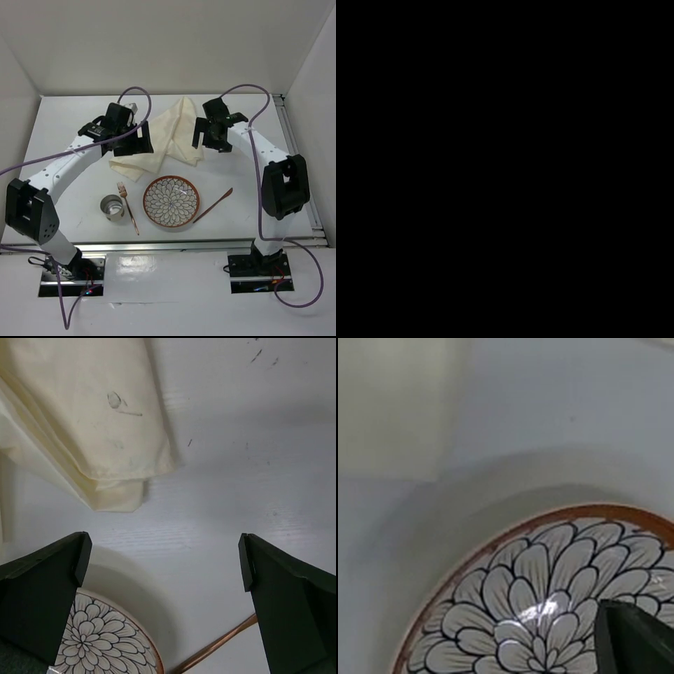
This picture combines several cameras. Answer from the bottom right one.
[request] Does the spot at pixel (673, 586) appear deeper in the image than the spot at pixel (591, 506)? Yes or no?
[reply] Yes
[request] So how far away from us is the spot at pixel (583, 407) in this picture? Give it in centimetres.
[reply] The distance between the camera and the spot at pixel (583, 407) comes out to 33.5cm.
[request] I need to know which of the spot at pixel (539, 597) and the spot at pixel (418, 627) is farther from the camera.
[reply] Between the spot at pixel (539, 597) and the spot at pixel (418, 627), the one lying at greater depth is the spot at pixel (539, 597).
